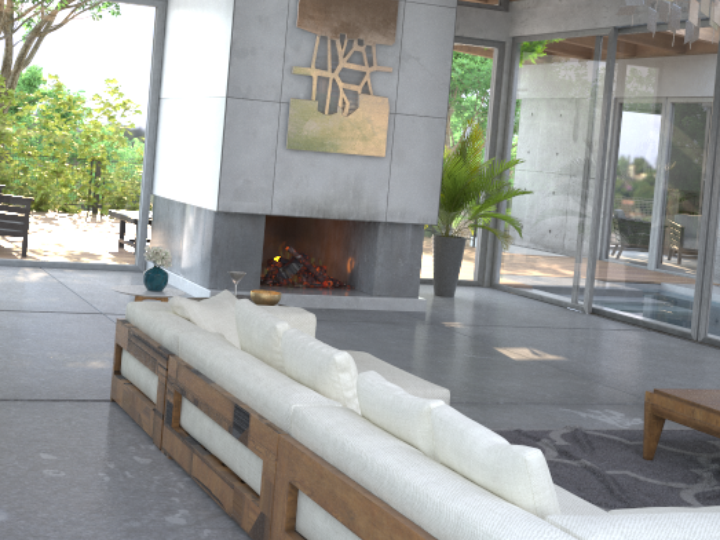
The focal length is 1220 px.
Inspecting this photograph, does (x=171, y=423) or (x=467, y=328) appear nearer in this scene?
(x=171, y=423)

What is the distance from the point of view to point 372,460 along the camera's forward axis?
3.46 meters

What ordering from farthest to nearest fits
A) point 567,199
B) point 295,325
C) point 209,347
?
point 567,199, point 295,325, point 209,347

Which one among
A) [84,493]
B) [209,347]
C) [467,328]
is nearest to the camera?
[84,493]

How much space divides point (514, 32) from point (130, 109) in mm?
4280

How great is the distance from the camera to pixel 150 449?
5.29 metres

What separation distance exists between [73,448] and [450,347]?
13.9 ft

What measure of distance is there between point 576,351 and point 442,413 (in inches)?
238

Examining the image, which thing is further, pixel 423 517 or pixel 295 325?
pixel 295 325

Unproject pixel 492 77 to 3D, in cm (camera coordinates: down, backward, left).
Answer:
(-209, -1332, -144)

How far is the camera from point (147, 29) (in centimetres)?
1170

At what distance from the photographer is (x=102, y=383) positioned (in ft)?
21.4

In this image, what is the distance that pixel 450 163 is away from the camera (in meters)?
13.2

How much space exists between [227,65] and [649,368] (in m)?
4.04

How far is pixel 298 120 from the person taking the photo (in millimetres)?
10129

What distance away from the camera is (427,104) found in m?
10.6

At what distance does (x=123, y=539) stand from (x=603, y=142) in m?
8.53

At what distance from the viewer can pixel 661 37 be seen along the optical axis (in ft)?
36.6

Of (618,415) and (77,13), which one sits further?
(77,13)

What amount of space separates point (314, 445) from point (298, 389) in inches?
15.3

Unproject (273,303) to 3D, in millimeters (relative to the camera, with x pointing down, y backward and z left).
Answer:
(185, -6738, 479)

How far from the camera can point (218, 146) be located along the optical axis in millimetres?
10021

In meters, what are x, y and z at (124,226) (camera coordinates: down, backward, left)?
(-0.42, -11.85, 2.31)
